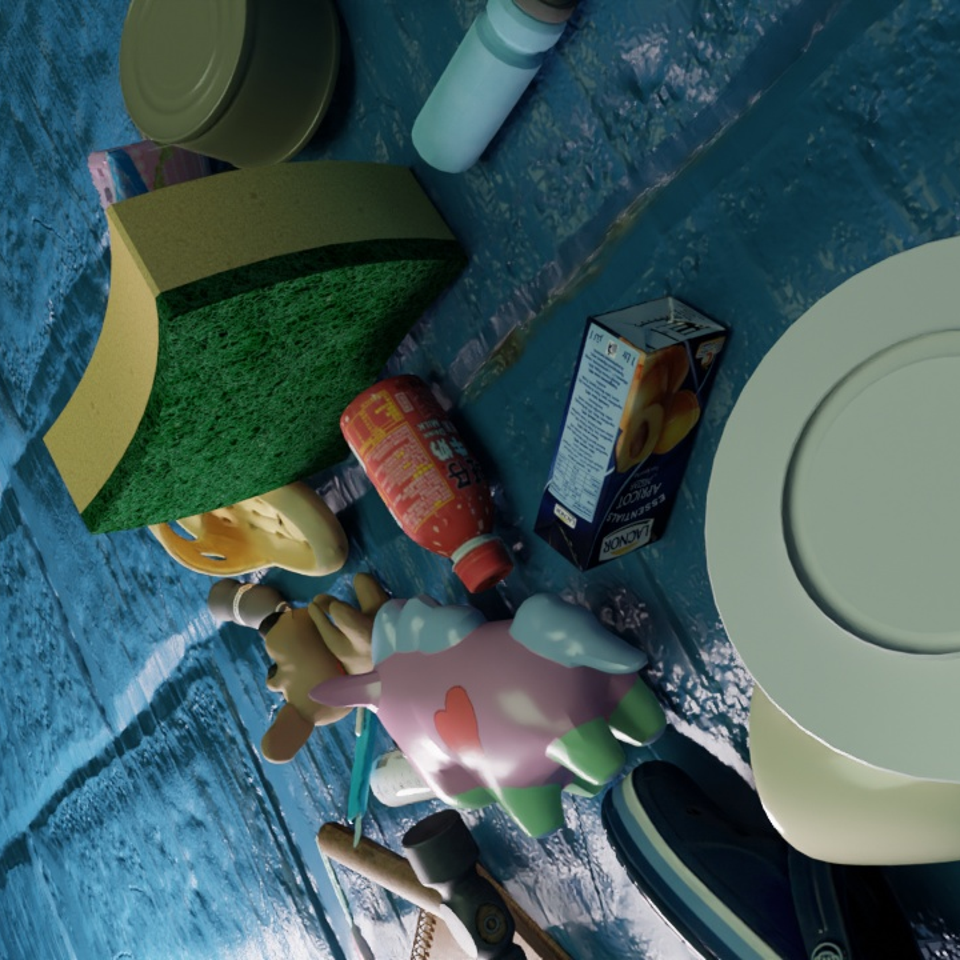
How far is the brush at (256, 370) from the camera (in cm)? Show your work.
Opposite edges: (410, 171), (91, 530)
Actual size parallel to the image plane ≈ 29.3 cm
Size in pixels = √((410 - 91)² + (530 - 171)²) = 480 px
Focal length ≈ 1220 px
Depth = focal length · actual size / size in pixels = 1220 · 29.3 / 480 = 74.5 cm
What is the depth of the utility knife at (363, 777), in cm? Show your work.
Opposite edges: (367, 710), (354, 846)
Actual size parallel to the image plane ≈ 9.9 cm
Size in pixels = √((367 - 354)² + (846 - 710)²) = 137 px
Depth = focal length · actual size / size in pixels = 1220 · 9.9 / 137 = 88.2 cm
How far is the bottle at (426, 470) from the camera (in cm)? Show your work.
Opposite edges: (372, 384), (493, 586)
Actual size parallel to the image plane ≈ 14.3 cm
Size in pixels = √((493 - 372)² + (586 - 384)²) = 235 px
Depth = focal length · actual size / size in pixels = 1220 · 14.3 / 235 = 74.2 cm
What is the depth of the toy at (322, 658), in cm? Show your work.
Opposite edges: (370, 574), (272, 763)
Actual size parallel to the image plane ≈ 15.2 cm
Size in pixels = √((370 - 272)² + (763 - 574)²) = 213 px
Depth = focal length · actual size / size in pixels = 1220 · 15.2 / 213 = 87.1 cm
